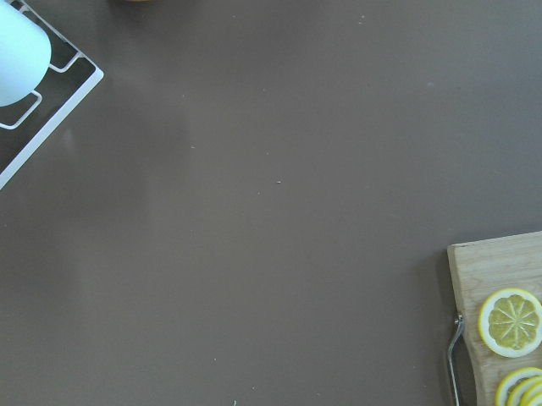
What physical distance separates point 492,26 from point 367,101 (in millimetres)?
146

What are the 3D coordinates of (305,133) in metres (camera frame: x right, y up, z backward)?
(0.033, 0.069, -0.378)

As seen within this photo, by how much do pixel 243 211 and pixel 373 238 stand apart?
12.4 centimetres

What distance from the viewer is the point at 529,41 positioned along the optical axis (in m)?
0.38

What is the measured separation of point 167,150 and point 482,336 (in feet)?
1.08

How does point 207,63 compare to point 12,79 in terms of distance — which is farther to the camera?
point 207,63

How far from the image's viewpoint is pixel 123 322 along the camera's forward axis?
1.194 feet

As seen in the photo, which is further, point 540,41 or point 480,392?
point 540,41

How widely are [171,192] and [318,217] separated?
14.2cm

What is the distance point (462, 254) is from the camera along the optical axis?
347 mm

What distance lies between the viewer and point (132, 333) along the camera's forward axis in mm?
363

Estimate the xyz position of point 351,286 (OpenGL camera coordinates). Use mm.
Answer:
(73, -75, -363)

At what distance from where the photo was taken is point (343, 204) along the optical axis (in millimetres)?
371

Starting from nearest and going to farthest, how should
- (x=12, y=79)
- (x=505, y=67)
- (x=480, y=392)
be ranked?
(x=12, y=79) < (x=480, y=392) < (x=505, y=67)

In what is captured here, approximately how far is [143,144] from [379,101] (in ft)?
0.76

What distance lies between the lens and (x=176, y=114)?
383 millimetres

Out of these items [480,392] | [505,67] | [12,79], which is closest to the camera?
[12,79]

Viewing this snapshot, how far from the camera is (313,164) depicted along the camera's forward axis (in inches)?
14.76

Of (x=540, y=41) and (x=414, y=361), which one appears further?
(x=540, y=41)

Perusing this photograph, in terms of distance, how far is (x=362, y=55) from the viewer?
0.39m

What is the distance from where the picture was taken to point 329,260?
36.6 cm

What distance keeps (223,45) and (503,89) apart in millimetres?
275

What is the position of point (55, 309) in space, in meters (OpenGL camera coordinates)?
(-0.201, -0.098, -0.367)
